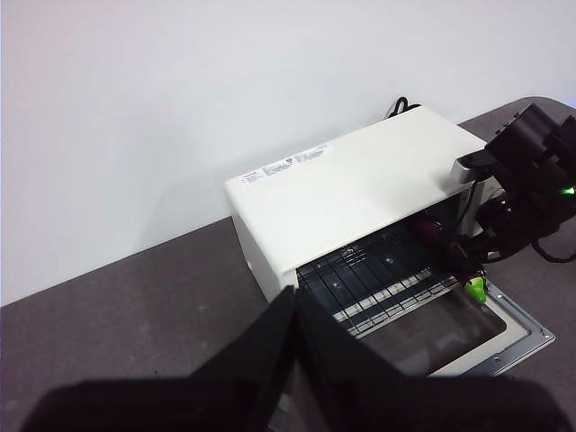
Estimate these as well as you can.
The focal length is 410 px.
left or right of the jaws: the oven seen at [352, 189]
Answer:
right
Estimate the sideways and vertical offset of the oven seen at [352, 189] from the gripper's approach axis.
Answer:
0.077 m to the right; 0.087 m down
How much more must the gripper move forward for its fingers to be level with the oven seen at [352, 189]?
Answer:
0.423 m
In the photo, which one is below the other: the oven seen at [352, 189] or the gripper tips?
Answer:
the gripper tips
